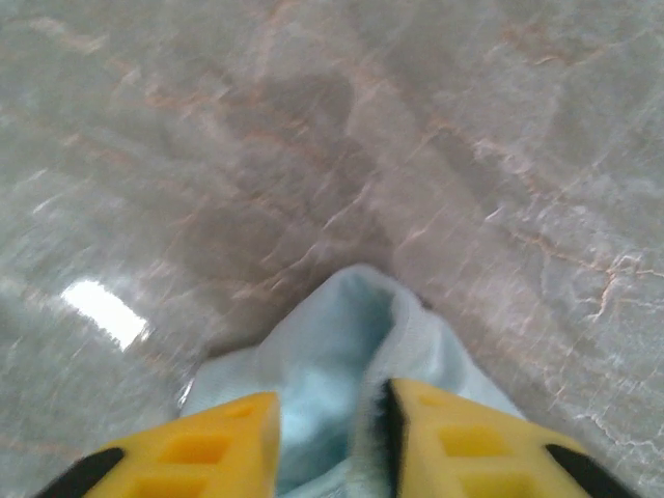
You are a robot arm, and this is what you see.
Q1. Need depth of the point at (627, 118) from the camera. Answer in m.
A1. 0.11 meters

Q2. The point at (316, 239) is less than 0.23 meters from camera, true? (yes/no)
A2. yes

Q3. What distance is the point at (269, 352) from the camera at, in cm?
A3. 11 centimeters

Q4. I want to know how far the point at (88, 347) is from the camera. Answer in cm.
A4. 11 centimeters

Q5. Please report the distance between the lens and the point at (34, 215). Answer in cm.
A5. 10 centimeters

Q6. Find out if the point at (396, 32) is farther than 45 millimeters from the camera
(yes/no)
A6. yes

